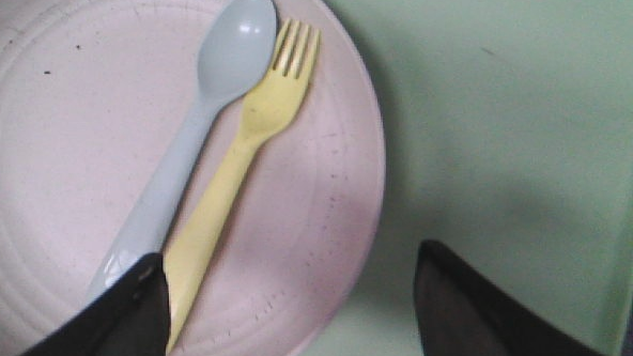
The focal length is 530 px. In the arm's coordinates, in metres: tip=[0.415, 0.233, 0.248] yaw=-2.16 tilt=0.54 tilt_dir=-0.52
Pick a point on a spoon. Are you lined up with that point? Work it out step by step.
Spoon: pixel (234, 55)
Where the gripper would land: (310, 264)
Gap right in the image ≈ -0.033 m
Gap up in the image ≈ 0.097 m
Image right, in the arm's axes = (cos(yaw), sin(yaw)) = (cos(-2.16), sin(-2.16)) = (-0.556, -0.831)
Image up, in the arm's axes = (-sin(yaw), cos(yaw)) = (0.831, -0.556)
Move = gap right × image right + gap up × image up = -0.033 × (-0.556, -0.831) + 0.097 × (0.831, -0.556) = (0.099, -0.027) m
Goal = tip + move = (0.415, 0.233) + (0.099, -0.027) = (0.514, 0.206) m
Length of the move = √(0.099² + (-0.027)²) = 0.103 m
Lined up (within 0.02 m)? 0.103 ≥ 0.02, so no
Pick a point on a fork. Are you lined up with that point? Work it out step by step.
Fork: pixel (273, 103)
Where the gripper would land: (310, 264)
Gap right in the image ≈ -0.015 m
Gap up in the image ≈ 0.073 m
Image right, in the arm's axes = (cos(yaw), sin(yaw)) = (cos(-2.16), sin(-2.16)) = (-0.556, -0.831)
Image up, in the arm's axes = (-sin(yaw), cos(yaw)) = (0.831, -0.556)
Move = gap right × image right + gap up × image up = -0.015 × (-0.556, -0.831) + 0.073 × (0.831, -0.556) = (0.069, -0.028) m
Goal = tip + move = (0.415, 0.233) + (0.069, -0.028) = (0.484, 0.205) m
Length of the move = √(0.069² + (-0.028)²) = 0.074 m
Lined up (within 0.02 m)? 0.074 ≥ 0.02, so no
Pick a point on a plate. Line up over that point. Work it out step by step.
Plate: pixel (73, 53)
Where the gripper would land: (310, 264)
Gap right in the image ≈ -0.111 m
Gap up in the image ≈ 0.101 m
Image right, in the arm's axes = (cos(yaw), sin(yaw)) = (cos(-2.16), sin(-2.16)) = (-0.556, -0.831)
Image up, in the arm's axes = (-sin(yaw), cos(yaw)) = (0.831, -0.556)
Move = gap right × image right + gap up × image up = -0.111 × (-0.556, -0.831) + 0.101 × (0.831, -0.556) = (0.146, 0.036) m
Goal = tip + move = (0.415, 0.233) + (0.146, 0.036) = (0.561, 0.269) m
Length of the move = √(0.146² + 0.036²) = 0.150 m
Lined up before the move (within 0.02 m)? 0.150 ≥ 0.02, so no
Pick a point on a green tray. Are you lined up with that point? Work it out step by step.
Green tray: pixel (487, 17)
Where the gripper would land: (310, 264)
Gap right in the image ≈ 0.089 m
Gap up in the image ≈ 0.117 m
Image right, in the arm's axes = (cos(yaw), sin(yaw)) = (cos(-2.16), sin(-2.16)) = (-0.556, -0.831)
Image up, in the arm's axes = (-sin(yaw), cos(yaw)) = (0.831, -0.556)
Move = gap right × image right + gap up × image up = 0.089 × (-0.556, -0.831) + 0.117 × (0.831, -0.556) = (0.048, -0.139) m
Goal = tip + move = (0.415, 0.233) + (0.048, -0.139) = (0.463, 0.094) m
Length of the move = √(0.048² + (-0.139)²) = 0.147 m
Lined up (within 0.02 m)? 0.147 ≥ 0.02, so no
